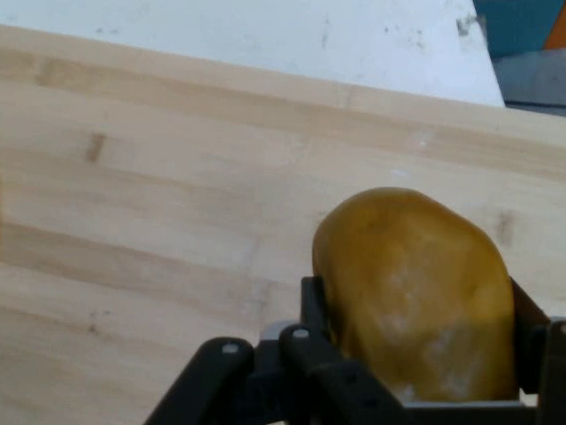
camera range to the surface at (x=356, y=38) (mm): 420
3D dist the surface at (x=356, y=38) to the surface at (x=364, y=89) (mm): 57
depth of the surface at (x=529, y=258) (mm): 333
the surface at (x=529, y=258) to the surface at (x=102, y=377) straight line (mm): 238
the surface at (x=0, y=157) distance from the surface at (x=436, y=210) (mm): 302
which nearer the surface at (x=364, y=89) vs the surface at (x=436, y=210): surface at (x=436, y=210)
